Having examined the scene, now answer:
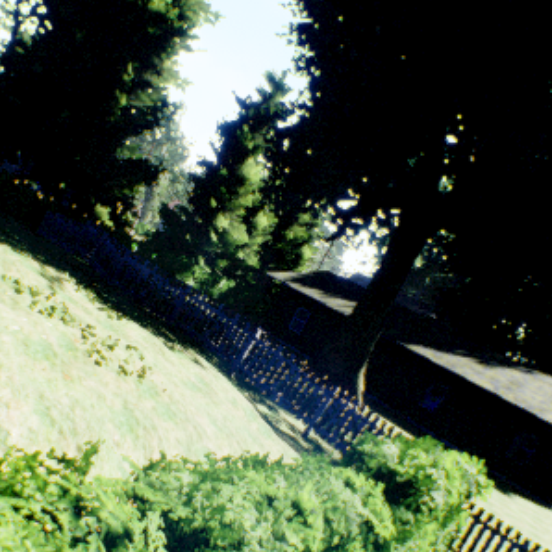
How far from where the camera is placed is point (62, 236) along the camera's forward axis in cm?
2392

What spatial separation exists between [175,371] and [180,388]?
105 cm

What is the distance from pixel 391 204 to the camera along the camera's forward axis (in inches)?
1255

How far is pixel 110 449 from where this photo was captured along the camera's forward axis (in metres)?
7.06

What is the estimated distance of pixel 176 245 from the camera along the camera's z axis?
4121cm

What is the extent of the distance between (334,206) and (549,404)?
1522cm

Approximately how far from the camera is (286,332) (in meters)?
38.7

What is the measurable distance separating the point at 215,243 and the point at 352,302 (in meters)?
10.0

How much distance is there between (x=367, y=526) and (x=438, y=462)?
2989 mm

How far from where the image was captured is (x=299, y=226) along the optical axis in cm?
5242

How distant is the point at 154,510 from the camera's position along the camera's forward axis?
163 inches

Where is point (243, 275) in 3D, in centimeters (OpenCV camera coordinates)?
(-270, 12, 4731)

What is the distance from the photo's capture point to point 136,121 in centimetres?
3867

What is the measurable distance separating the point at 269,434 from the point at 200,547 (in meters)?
8.41

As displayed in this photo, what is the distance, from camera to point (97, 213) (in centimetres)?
3827

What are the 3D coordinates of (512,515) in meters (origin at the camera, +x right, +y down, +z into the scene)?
(8.41, 8.68, 21.22)

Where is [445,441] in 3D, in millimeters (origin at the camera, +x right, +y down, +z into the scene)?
(8817, 8829, 31176)
